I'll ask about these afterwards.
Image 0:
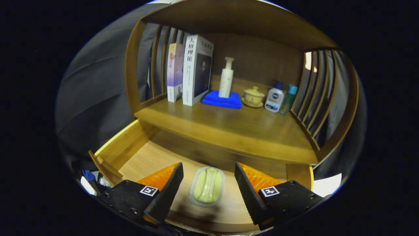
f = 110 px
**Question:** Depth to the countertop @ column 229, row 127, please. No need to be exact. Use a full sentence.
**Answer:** The camera sees the countertop @ column 229, row 127 at a depth of 25 cm.

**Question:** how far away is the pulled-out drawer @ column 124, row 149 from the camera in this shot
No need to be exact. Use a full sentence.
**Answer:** The camera sees the pulled-out drawer @ column 124, row 149 at a depth of 22 cm.

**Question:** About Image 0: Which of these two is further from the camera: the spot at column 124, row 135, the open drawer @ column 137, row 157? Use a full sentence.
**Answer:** Of the spot at column 124, row 135 and the open drawer @ column 137, row 157, the more remote from the camera is the open drawer @ column 137, row 157.

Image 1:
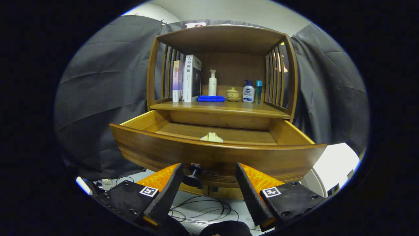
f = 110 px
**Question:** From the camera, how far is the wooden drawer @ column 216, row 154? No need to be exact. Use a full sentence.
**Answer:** The photo places the wooden drawer @ column 216, row 154 at a depth of 14 cm.

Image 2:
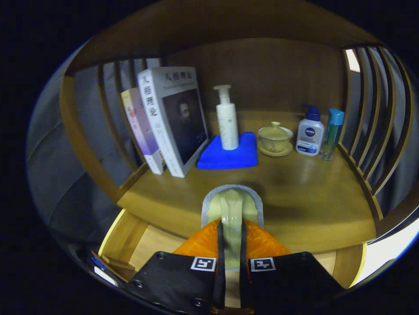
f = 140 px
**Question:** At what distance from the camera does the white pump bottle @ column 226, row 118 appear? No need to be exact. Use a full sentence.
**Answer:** The white pump bottle @ column 226, row 118 lies at roughly 31 cm from the camera.

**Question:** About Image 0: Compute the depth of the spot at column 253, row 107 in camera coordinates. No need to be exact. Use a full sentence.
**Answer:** In camera coordinates, the spot at column 253, row 107 has a depth of 37 cm.

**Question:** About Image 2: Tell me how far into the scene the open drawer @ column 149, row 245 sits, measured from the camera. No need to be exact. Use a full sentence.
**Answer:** The estimated depth of the open drawer @ column 149, row 245 from the camera is 27 cm.

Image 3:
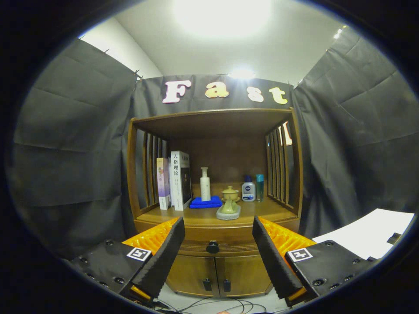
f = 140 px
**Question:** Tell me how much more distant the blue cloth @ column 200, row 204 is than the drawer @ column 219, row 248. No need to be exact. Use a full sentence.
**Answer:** The additional distance from the camera to the blue cloth @ column 200, row 204, beyond the drawer @ column 219, row 248, is 22 cm.

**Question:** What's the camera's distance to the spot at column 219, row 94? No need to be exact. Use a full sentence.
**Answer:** The camera sees the spot at column 219, row 94 at a depth of 130 cm.

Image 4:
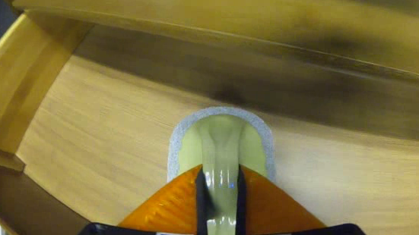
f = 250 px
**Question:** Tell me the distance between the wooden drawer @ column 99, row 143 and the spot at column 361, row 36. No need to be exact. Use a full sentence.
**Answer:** The wooden drawer @ column 99, row 143 and the spot at column 361, row 36 are 25 cm apart.

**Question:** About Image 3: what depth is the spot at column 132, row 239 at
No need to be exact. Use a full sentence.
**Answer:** In camera coordinates, the spot at column 132, row 239 has a depth of 8 cm.

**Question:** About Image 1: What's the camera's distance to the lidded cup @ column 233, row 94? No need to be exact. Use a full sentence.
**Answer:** Looking through the camera, the lidded cup @ column 233, row 94 is about 53 cm away.

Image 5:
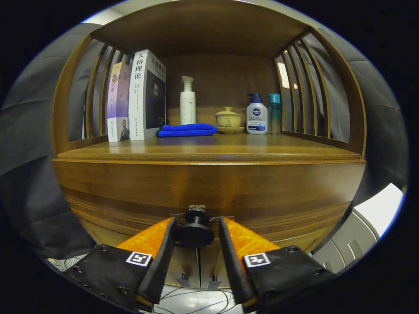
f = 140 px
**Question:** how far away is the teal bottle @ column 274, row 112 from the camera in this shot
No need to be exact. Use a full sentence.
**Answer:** The distance from the camera to the teal bottle @ column 274, row 112 is 35 cm.

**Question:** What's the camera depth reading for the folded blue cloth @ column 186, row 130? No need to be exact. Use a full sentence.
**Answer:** The folded blue cloth @ column 186, row 130 appears at a camera distance of 32 cm.

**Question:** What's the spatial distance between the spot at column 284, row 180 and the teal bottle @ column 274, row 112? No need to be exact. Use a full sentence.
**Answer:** The Euclidean distance from the spot at column 284, row 180 to the teal bottle @ column 274, row 112 measures 29 cm.

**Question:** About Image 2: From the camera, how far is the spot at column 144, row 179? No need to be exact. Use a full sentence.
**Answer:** The range from the camera to the spot at column 144, row 179 is 34 cm.

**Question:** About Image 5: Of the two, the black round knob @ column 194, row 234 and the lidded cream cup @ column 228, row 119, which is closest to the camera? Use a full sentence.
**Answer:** The black round knob @ column 194, row 234 and the lidded cream cup @ column 228, row 119 differ in depth, and the closer of them is the black round knob.

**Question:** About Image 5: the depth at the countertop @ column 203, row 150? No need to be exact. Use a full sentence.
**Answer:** Looking through the camera, the countertop @ column 203, row 150 is about 16 cm away.

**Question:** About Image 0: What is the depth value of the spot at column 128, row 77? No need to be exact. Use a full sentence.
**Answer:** The spot at column 128, row 77 is at a depth of 19 cm.

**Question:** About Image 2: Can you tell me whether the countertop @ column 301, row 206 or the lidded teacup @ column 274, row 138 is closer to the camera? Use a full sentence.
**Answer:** From the camera's viewpoint, the closer of the countertop @ column 301, row 206 and the lidded teacup @ column 274, row 138 is the countertop.

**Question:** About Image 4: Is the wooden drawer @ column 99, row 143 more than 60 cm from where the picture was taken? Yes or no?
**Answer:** No

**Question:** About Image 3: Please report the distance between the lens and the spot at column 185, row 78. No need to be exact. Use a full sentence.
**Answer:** Along the camera's viewing axis, the spot at column 185, row 78 is 133 cm out.

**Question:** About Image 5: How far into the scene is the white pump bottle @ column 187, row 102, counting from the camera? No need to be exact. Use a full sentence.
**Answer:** From where the picture was taken, the white pump bottle @ column 187, row 102 is about 36 cm away.

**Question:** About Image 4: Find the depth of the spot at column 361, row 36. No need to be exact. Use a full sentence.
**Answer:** From the lens, the spot at column 361, row 36 is about 10 cm away.

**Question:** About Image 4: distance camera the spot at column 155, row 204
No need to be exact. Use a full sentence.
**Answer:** From the lens, the spot at column 155, row 204 is about 11 cm away.

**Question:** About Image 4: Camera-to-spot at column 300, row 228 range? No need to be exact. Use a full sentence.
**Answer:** The range from the camera to the spot at column 300, row 228 is 8 cm.

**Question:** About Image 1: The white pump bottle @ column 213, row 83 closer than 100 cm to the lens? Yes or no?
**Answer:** Yes

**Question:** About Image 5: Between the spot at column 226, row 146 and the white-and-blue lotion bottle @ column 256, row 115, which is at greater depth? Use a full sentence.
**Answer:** For the spot at column 226, row 146 versus the white-and-blue lotion bottle @ column 256, row 115, the deeper object is the white-and-blue lotion bottle @ column 256, row 115.

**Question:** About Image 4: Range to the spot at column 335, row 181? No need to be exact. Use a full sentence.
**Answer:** Along the camera's viewing axis, the spot at column 335, row 181 is 19 cm out.

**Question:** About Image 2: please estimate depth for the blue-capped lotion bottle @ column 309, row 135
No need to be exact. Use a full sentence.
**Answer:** The distance from the camera to the blue-capped lotion bottle @ column 309, row 135 is 25 cm.

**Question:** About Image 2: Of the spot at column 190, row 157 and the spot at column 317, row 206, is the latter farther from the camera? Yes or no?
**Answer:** No

